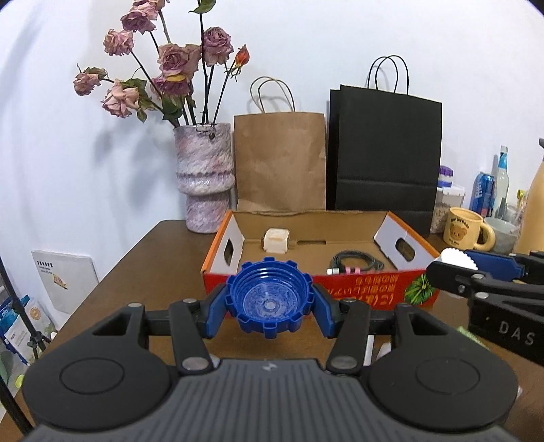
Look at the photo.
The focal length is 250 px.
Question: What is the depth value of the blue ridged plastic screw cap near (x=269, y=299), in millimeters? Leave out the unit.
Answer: 145

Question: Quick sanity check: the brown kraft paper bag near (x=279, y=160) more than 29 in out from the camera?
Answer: No.

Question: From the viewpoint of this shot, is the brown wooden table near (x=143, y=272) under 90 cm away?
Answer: Yes.

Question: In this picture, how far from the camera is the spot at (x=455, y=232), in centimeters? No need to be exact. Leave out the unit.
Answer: 47

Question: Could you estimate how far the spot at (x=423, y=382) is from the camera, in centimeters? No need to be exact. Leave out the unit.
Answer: 4

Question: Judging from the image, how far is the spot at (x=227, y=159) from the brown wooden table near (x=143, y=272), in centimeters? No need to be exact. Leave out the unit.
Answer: 29

